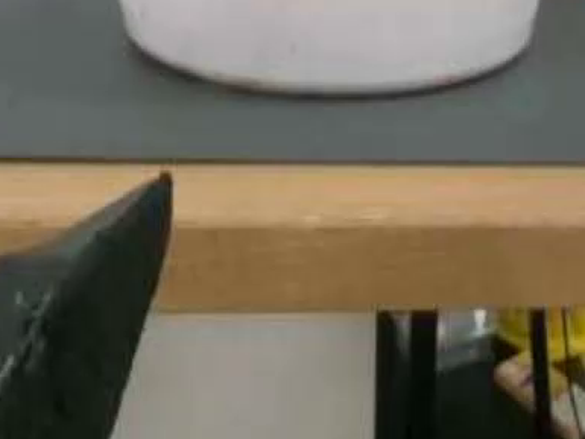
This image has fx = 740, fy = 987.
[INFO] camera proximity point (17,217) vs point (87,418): Point (87,418).
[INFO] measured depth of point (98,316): 113mm.
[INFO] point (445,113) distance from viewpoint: 301mm.
